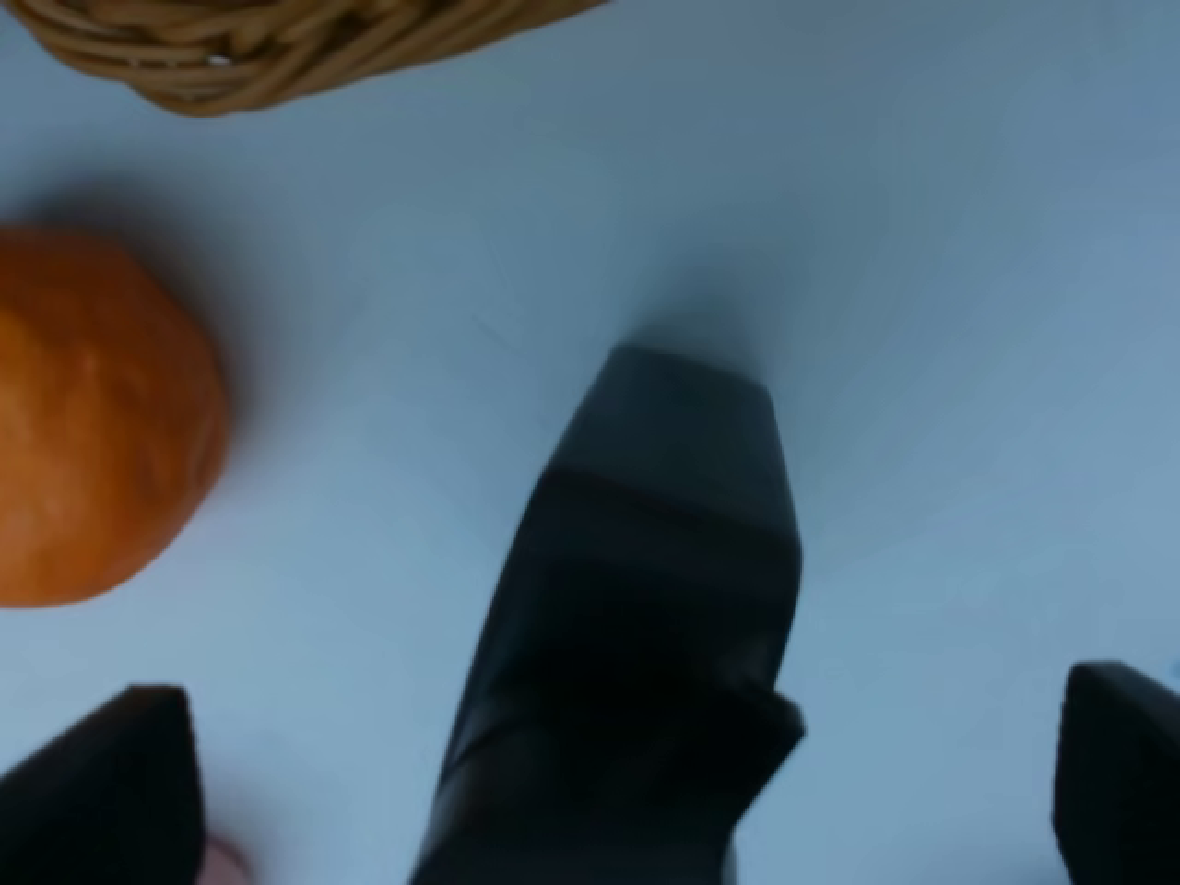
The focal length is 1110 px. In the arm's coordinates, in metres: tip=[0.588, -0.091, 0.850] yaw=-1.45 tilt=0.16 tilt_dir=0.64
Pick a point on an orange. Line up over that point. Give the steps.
Orange: at (113, 391)
Spot straight below the gripper: (630, 735)
Offset right in the image ≈ -0.090 m
Offset up in the image ≈ 0.022 m
Image right, in the arm's axes = (cos(yaw), sin(yaw)) = (cos(-1.45), sin(-1.45)) = (0.121, -0.993)
Image up, in the arm's axes = (-sin(yaw), cos(yaw)) = (0.993, 0.121)
Move = offset right * image right + offset up * image up = -0.090 * (0.121, -0.993) + 0.022 * (0.993, 0.121) = (0.011, 0.092) m
New position = tip + move = (0.588, -0.091) + (0.011, 0.092) = (0.599, 0.001) m
Length of the move = sqrt(0.011^2 + 0.092^2) = 0.093 m
Already lined up (within 0.02 m)? 0.093 >= 0.02, so no
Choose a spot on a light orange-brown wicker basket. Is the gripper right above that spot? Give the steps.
Light orange-brown wicker basket: at (198, 56)
Spot straight below the gripper: (630, 735)
Offset right in the image ≈ -0.071 m
Offset up in the image ≈ 0.075 m
Image right, in the arm's axes = (cos(yaw), sin(yaw)) = (cos(-1.45), sin(-1.45)) = (0.121, -0.993)
Image up, in the arm's axes = (-sin(yaw), cos(yaw)) = (0.993, 0.121)
Move = offset right * image right + offset up * image up = -0.071 * (0.121, -0.993) + 0.075 * (0.993, 0.121) = (0.066, 0.080) m
New position = tip + move = (0.588, -0.091) + (0.066, 0.080) = (0.654, -0.011) m
Length of the move = sqrt(0.066^2 + 0.080^2) = 0.104 m
Lined up (within 0.02 m)? 0.104 >= 0.02, so no
